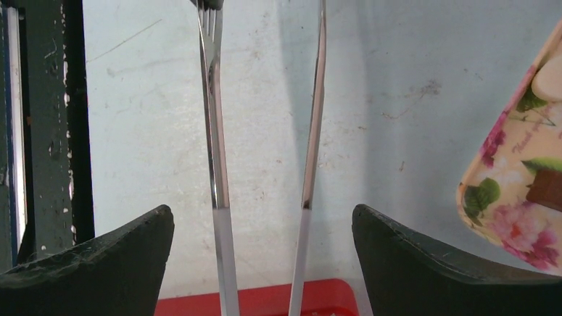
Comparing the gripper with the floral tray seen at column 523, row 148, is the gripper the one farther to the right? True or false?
false

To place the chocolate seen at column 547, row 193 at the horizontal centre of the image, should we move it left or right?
left

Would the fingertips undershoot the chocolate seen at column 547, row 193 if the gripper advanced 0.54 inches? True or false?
true

